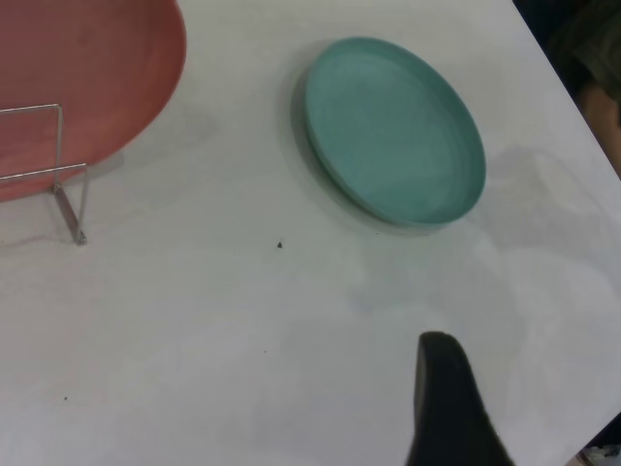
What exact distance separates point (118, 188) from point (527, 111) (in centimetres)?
48.4

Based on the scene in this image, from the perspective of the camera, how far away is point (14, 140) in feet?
1.164

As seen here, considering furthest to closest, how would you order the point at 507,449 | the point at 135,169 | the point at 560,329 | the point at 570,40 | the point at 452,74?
the point at 570,40, the point at 452,74, the point at 560,329, the point at 507,449, the point at 135,169

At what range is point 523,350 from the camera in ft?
1.725

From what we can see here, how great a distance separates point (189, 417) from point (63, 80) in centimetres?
21.7

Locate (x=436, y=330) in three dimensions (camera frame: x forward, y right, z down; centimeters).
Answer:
(48.8, 9.7, 7.4)

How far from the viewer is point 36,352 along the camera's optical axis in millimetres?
342

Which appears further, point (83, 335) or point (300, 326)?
point (300, 326)

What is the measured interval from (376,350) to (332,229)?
0.102m

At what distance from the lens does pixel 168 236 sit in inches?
16.10

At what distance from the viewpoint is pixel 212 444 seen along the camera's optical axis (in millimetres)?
368

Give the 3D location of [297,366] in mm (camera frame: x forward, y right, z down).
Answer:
(415, -14, 88)

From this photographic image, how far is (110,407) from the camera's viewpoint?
34.9cm

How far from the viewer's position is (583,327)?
1.896 ft

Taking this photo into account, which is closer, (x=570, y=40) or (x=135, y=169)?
(x=135, y=169)

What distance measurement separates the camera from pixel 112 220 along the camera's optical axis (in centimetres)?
39.4

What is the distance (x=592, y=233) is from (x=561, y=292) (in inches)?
4.20

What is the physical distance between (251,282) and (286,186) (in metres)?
0.090

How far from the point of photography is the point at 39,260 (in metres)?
0.363

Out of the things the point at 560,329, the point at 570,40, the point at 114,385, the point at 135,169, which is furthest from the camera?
the point at 570,40

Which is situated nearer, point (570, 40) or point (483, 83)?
point (483, 83)

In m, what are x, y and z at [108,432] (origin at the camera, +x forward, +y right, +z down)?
(0.344, -0.120, 0.110)

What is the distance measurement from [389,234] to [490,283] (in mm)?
110
